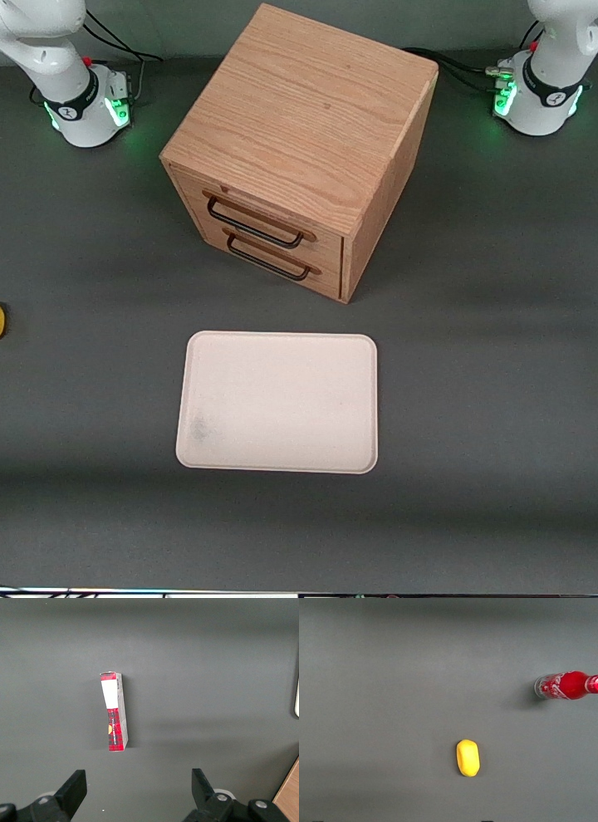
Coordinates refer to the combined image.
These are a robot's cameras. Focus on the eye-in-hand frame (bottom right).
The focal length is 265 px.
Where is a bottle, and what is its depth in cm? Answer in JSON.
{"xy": [573, 685], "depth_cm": 44.2}
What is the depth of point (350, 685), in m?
0.576
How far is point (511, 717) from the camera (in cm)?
58.5
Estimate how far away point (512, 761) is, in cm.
60.0
